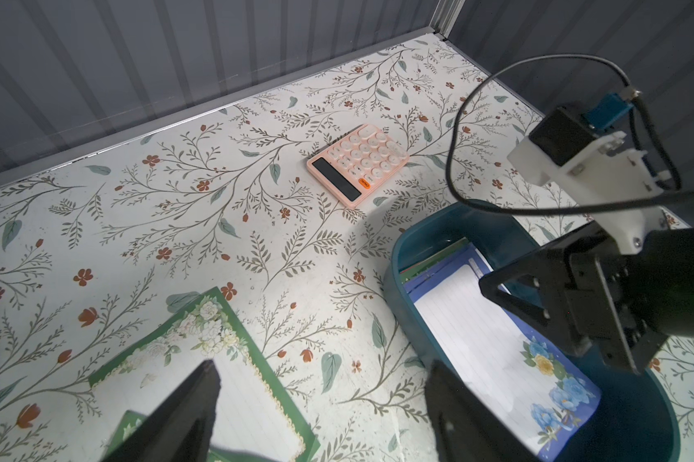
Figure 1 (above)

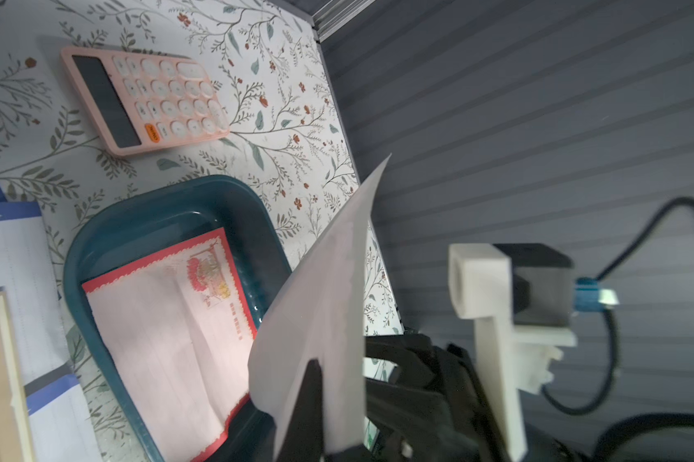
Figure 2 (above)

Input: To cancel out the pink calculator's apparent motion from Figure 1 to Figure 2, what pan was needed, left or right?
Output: left
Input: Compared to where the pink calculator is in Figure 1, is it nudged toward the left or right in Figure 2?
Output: left
